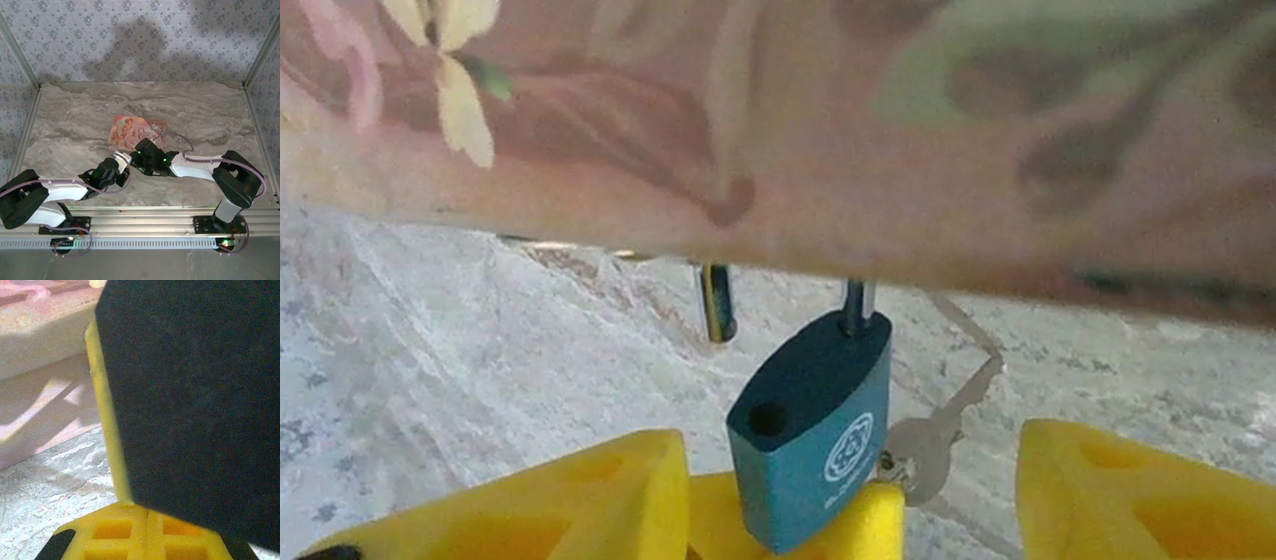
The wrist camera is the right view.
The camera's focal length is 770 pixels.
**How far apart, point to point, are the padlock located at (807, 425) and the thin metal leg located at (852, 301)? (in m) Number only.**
0.017

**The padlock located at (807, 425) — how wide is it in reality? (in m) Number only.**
0.026

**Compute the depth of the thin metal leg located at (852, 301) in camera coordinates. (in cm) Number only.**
9.7

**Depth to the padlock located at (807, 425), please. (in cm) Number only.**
8.8

